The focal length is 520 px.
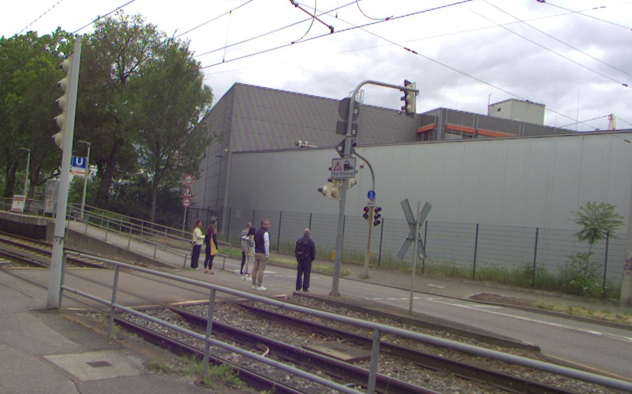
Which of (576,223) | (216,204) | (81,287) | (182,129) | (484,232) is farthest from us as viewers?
(216,204)

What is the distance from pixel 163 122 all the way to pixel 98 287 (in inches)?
910

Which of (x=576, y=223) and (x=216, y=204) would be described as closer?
(x=576, y=223)

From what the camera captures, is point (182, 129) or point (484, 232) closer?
point (484, 232)

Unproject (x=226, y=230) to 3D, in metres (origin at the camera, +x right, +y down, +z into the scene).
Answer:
(-7.26, 2.59, 41.15)

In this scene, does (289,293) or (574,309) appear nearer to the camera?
(289,293)

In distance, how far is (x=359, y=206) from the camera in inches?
1295

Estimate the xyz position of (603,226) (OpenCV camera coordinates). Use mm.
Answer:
(12385, 1252, 24324)

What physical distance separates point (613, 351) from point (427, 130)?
36.5 metres

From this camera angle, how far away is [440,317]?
12593mm

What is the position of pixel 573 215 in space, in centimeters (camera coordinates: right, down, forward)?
(1152, 82, 2516)

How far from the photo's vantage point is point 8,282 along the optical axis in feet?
32.5

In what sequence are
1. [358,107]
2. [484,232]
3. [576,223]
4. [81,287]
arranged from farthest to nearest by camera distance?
[484,232], [576,223], [358,107], [81,287]

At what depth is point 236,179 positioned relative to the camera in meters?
41.0

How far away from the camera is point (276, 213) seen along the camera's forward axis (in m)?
37.6

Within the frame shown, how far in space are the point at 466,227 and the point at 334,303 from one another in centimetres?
1790

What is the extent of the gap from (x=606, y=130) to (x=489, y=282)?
27.1ft

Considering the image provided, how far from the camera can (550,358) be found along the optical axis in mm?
8663

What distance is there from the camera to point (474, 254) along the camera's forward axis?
2791 cm

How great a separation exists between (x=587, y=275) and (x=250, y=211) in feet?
77.9

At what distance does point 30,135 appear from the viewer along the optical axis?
4692cm

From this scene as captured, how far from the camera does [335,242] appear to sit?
3387 cm

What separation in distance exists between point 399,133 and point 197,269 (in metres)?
33.3
